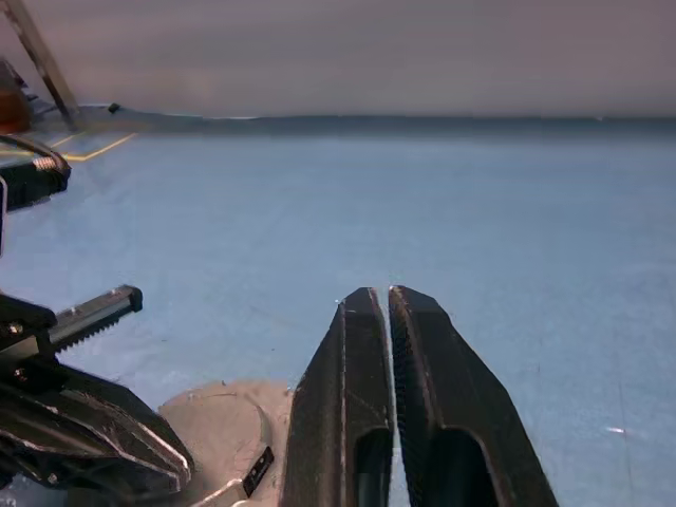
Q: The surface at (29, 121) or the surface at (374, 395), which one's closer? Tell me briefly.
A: The surface at (374, 395) is the nearer one.
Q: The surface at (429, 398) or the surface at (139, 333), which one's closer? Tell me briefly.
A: The surface at (429, 398) is the nearer one.
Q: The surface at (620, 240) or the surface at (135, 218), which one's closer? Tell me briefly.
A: The surface at (620, 240) is the nearer one.
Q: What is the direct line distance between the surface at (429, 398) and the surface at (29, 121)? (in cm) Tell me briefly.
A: It's about 100.8 centimeters.
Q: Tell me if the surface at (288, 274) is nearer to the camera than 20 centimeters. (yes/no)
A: No
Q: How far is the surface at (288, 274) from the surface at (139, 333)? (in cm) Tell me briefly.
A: ~12.3 centimeters
